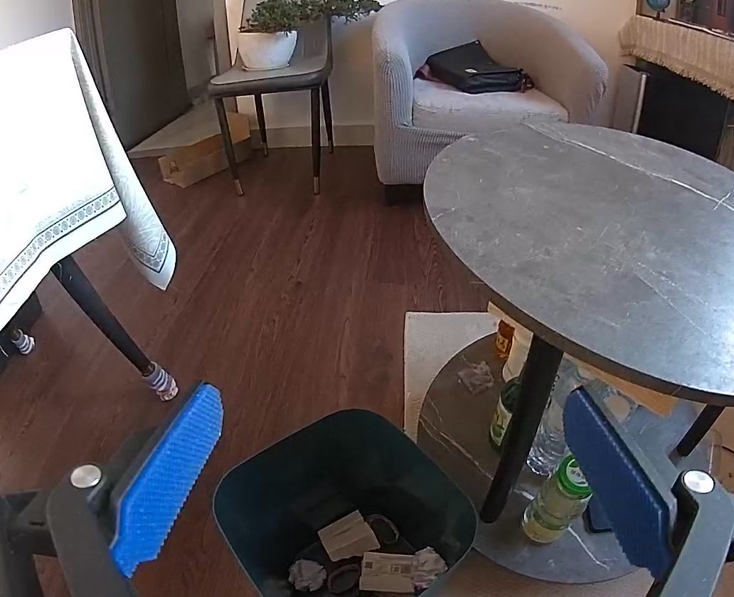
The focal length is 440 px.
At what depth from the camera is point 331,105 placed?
5.788 feet

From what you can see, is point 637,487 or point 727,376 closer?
point 637,487

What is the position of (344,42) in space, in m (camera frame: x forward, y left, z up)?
(1.560, 0.102, 1.035)

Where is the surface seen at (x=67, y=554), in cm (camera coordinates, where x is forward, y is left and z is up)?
(5.1, 5.0, -4.4)

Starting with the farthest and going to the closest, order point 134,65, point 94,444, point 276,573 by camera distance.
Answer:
point 134,65 > point 94,444 > point 276,573

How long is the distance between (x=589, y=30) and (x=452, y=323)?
146.5cm

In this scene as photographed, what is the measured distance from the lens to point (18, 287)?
0.403 metres

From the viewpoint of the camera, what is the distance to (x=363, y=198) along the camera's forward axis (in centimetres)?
149.0

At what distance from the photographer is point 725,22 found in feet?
3.551

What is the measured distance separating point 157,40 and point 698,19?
2950 mm

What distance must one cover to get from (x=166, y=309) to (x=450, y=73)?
1153 mm

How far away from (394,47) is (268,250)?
2.262 feet

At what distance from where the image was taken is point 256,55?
1.332 meters

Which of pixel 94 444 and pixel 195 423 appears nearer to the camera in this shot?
pixel 195 423

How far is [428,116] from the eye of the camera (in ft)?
3.822

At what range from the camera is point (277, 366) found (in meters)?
0.932

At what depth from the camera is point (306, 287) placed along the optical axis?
113.3 centimetres

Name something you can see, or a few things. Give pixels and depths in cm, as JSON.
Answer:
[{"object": "armchair", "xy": [495, 108], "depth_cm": 114.6}, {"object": "crumpled scrap", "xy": [475, 376], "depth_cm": 70.9}, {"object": "dark green bin", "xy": [345, 526], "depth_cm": 60.8}, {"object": "round grey table", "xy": [635, 255], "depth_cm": 30.0}]
